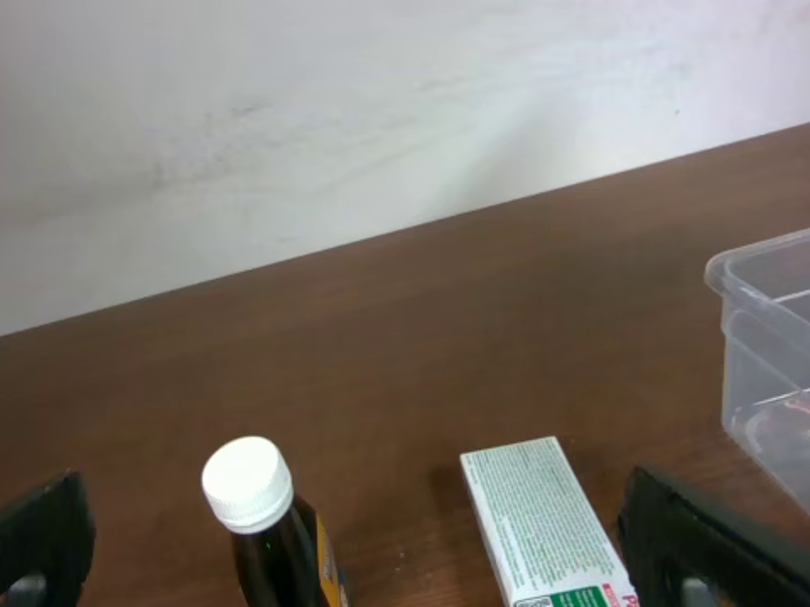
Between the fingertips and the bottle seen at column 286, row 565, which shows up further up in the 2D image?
The fingertips.
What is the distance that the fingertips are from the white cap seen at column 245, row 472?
8.8 centimetres.
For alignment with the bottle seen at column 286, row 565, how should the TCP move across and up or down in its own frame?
Left: 2.5 centimetres / down: 8.9 centimetres.
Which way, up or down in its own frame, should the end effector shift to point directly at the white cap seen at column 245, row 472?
Down.
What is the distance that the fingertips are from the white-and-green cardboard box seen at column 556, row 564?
17.4 centimetres.
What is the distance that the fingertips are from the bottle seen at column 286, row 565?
10.9 centimetres.
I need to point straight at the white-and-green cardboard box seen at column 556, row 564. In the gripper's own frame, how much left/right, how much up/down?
Right: 8.3 centimetres / down: 12.6 centimetres.
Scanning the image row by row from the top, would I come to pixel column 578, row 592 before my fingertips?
No.
